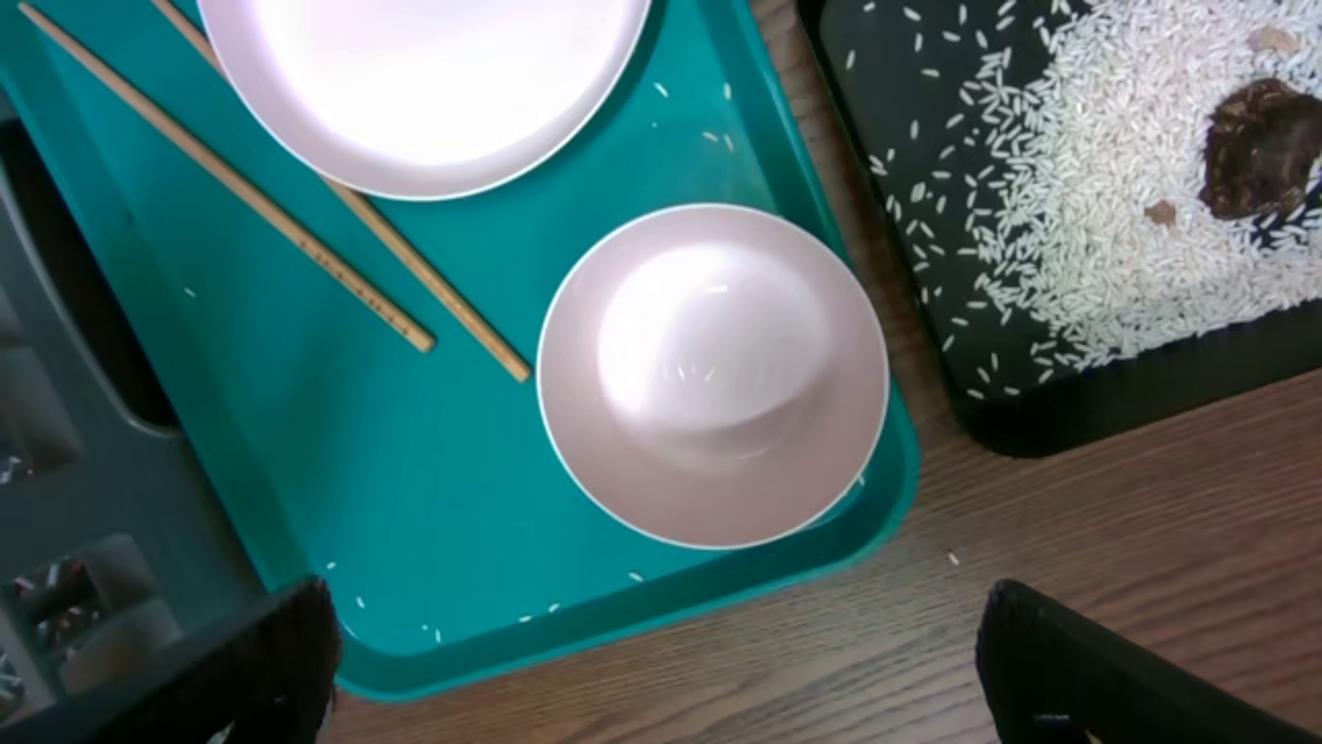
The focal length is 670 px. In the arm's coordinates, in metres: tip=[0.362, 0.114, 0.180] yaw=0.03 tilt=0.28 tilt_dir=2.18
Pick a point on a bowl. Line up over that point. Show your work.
Bowl: at (713, 373)
Spot straight below the gripper: (728, 368)
Error right in the image ≈ -0.006 m
Error up in the image ≈ -0.003 m
Image right, in the arm's axes = (cos(yaw), sin(yaw)) = (cos(0.03), sin(0.03)) = (1.000, 0.030)
Image up, in the arm's axes = (-sin(yaw), cos(yaw)) = (-0.030, 1.000)
Move = error right * image right + error up * image up = -0.006 * (1.000, 0.030) + (-0.003) * (-0.030, 1.000) = (-0.006, -0.003) m
Target = tip + move = (0.362, 0.114) + (-0.006, -0.003) = (0.356, 0.111) m
Length of the move = sqrt((-0.006)^2 + (-0.003)^2) = 0.007 m
Lined up before moving (within 0.02 m)? 0.007 < 0.02, so yes
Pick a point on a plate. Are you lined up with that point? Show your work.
Plate: at (424, 94)
Spot straight below the gripper: (728, 368)
Error right in the image ≈ -0.128 m
Error up in the image ≈ 0.109 m
Image right, in the arm's axes = (cos(yaw), sin(yaw)) = (cos(0.03), sin(0.03)) = (1.000, 0.030)
Image up, in the arm's axes = (-sin(yaw), cos(yaw)) = (-0.030, 1.000)
Move = error right * image right + error up * image up = -0.128 * (1.000, 0.030) + 0.109 * (-0.030, 1.000) = (-0.131, 0.105) m
Target = tip + move = (0.362, 0.114) + (-0.131, 0.105) = (0.231, 0.219) m
Length of the move = sqrt((-0.131)^2 + 0.105^2) = 0.168 m
Lined up (within 0.02 m)? 0.168 >= 0.02, so no
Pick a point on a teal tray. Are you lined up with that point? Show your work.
Teal tray: at (397, 488)
Spot straight below the gripper: (728, 368)
Error right in the image ≈ -0.154 m
Error up in the image ≈ -0.065 m
Image right, in the arm's axes = (cos(yaw), sin(yaw)) = (cos(0.03), sin(0.03)) = (1.000, 0.030)
Image up, in the arm's axes = (-sin(yaw), cos(yaw)) = (-0.030, 1.000)
Move = error right * image right + error up * image up = -0.154 * (1.000, 0.030) + (-0.065) * (-0.030, 1.000) = (-0.152, -0.070) m
Target = tip + move = (0.362, 0.114) + (-0.152, -0.070) = (0.210, 0.044) m
Length of the move = sqrt((-0.152)^2 + (-0.070)^2) = 0.167 m
Lined up (within 0.02 m)? 0.167 >= 0.02, so no
